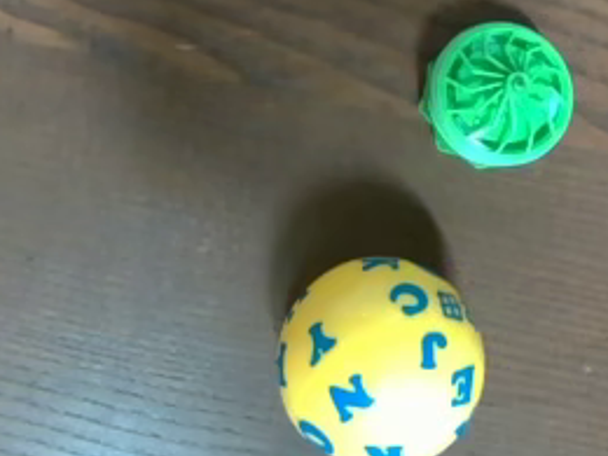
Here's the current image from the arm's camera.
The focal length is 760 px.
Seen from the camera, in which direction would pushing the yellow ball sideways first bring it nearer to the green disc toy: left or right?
right
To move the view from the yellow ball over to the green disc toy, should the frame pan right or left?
right
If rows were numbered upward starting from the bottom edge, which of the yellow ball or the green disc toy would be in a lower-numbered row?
the yellow ball
